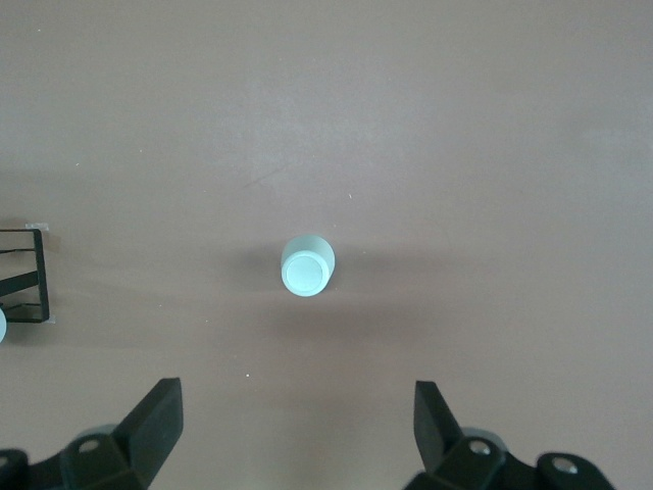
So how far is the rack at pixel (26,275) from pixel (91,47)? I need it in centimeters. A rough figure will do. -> 31 cm
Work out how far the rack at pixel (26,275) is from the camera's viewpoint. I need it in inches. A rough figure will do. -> 20 in
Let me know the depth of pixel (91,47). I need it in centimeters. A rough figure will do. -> 50 cm
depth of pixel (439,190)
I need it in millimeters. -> 537 mm
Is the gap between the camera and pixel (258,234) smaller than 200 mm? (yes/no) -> no
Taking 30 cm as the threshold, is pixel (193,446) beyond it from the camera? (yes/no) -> yes
